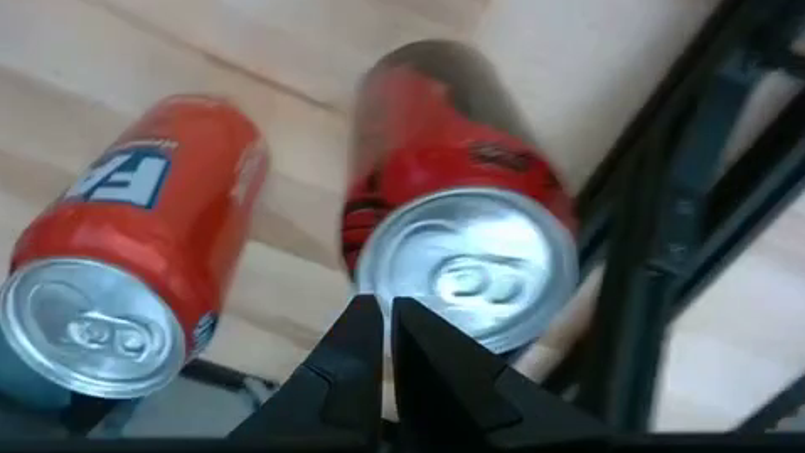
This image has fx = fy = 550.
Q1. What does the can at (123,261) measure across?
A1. 60 mm

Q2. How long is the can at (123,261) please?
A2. 124 mm

